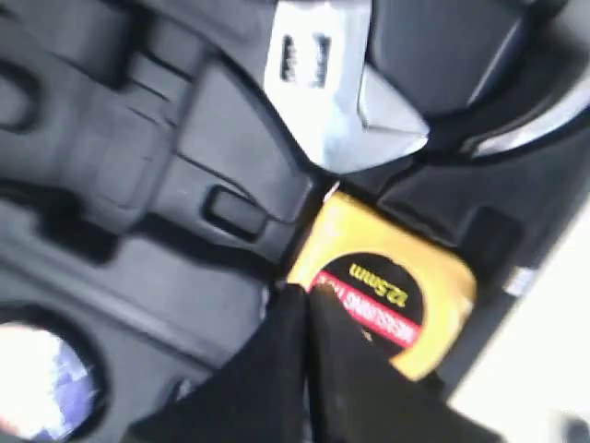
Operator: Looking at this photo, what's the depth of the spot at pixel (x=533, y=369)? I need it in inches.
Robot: 7.1 in
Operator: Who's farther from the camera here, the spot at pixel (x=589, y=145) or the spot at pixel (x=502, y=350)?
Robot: the spot at pixel (x=502, y=350)
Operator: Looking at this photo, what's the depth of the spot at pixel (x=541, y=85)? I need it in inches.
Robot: 6.2 in
